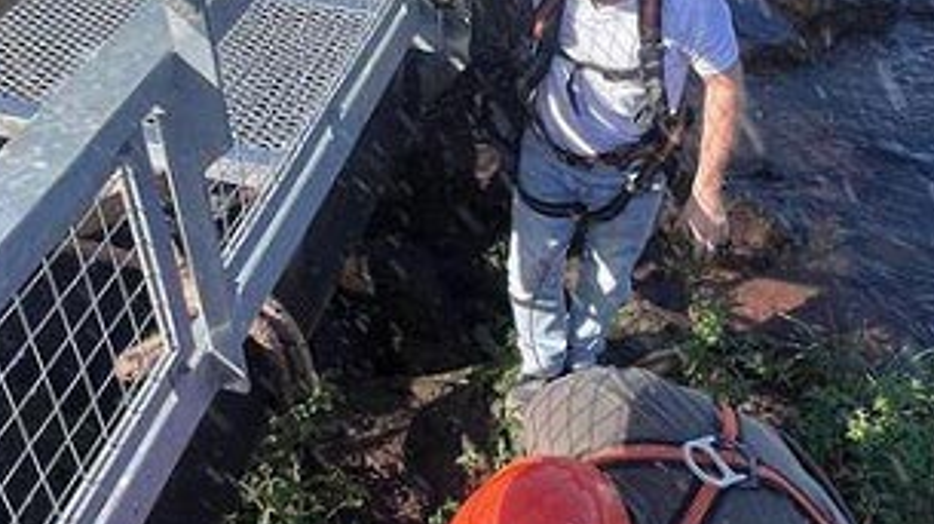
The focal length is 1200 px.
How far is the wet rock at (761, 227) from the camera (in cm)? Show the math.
Edges: (749, 200), (750, 264)
True span ≈ 25.9 cm
Span in pixels = √((750 − 749)² + (264 − 200)²) = 64 px
Distance from the camera = focal length × true span ÷ span in pixels = 1200 × 25.9 ÷ 64 = 485.6 cm
